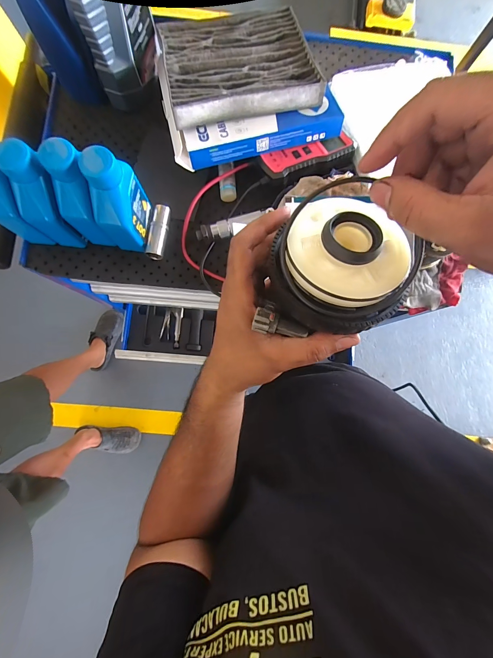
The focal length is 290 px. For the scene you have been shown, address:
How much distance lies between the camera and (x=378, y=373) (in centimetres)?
141.7

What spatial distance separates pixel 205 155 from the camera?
0.41m

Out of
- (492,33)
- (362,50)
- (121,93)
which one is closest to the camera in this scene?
(121,93)

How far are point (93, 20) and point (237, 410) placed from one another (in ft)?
1.69

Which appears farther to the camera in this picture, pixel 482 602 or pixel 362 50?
pixel 362 50

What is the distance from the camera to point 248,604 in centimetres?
17.7

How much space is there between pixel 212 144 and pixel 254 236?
27.2cm

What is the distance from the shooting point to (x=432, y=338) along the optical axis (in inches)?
56.30

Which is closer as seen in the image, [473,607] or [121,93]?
[473,607]

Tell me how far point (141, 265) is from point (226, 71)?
30.5 centimetres

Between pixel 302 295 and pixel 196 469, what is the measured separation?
205 millimetres

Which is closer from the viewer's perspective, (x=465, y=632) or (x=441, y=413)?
(x=465, y=632)

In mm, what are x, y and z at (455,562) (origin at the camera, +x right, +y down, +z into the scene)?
(121, 135, 163)

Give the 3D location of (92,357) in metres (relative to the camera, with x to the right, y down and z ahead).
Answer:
(-0.668, 0.124, 1.269)

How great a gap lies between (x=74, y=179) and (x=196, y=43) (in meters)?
0.30

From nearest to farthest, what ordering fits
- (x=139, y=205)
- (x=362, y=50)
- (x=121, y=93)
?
(x=139, y=205) → (x=121, y=93) → (x=362, y=50)

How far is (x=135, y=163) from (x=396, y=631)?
0.60 metres

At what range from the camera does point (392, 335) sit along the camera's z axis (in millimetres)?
1425

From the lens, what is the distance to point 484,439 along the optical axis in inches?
54.85

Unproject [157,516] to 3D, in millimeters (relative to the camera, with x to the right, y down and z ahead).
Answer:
(-92, 194, 300)

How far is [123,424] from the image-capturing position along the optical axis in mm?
1394

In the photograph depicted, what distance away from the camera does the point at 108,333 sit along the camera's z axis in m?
1.37

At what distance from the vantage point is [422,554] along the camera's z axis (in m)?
0.17
